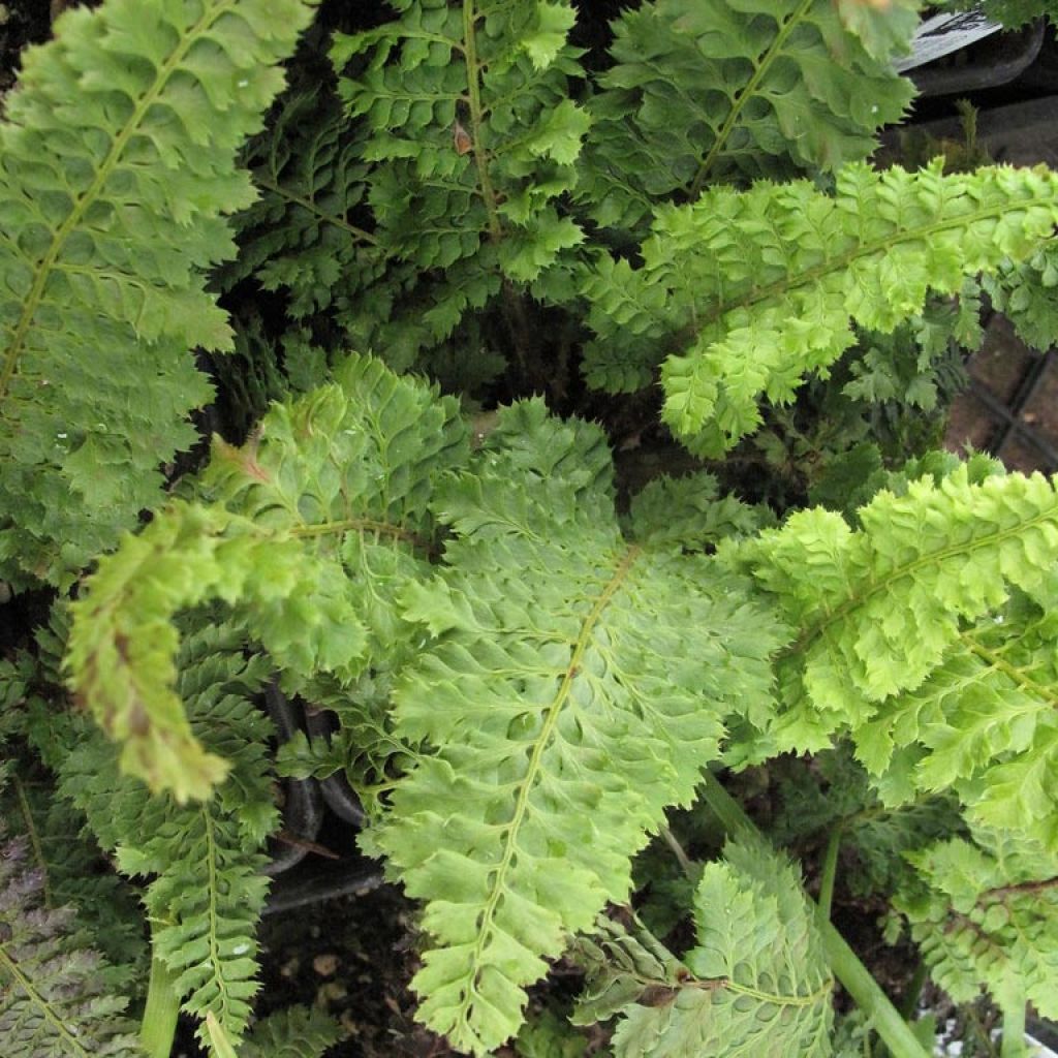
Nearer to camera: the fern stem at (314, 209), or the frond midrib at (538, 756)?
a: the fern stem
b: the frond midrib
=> b
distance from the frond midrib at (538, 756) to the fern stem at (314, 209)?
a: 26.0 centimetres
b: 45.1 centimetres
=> a
